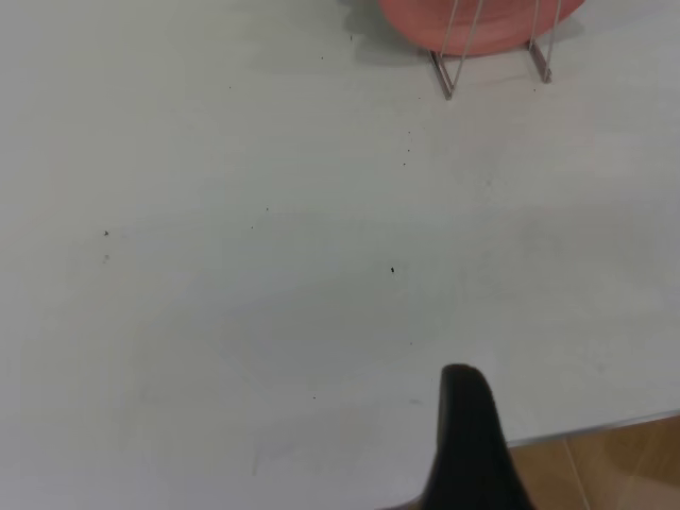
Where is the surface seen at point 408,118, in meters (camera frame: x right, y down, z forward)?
(0.052, -0.122, 0.549)

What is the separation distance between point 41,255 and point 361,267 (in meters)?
0.238

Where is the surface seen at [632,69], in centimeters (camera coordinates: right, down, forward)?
(24.9, -16.9, 57.4)

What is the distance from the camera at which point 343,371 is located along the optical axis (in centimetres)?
43.8

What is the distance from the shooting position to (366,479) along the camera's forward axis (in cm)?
40.4

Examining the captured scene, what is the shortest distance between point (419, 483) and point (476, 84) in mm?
342

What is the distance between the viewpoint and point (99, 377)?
0.438 metres

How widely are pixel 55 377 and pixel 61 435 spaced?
4.0cm

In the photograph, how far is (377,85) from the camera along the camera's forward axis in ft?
1.872

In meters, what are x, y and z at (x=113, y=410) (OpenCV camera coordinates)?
(-0.152, 0.096, 0.426)

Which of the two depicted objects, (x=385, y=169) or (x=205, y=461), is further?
(x=385, y=169)

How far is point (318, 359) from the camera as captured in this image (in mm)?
442

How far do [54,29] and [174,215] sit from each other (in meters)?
0.258

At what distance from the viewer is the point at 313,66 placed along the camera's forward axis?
0.584 m

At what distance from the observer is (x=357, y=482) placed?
15.88 inches

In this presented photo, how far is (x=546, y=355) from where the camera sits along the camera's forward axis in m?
0.442

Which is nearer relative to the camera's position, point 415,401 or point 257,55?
point 415,401

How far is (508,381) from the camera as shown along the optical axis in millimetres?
434

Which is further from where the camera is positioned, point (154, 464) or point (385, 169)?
point (385, 169)

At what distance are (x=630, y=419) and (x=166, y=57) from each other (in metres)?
0.482

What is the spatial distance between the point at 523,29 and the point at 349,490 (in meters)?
0.396
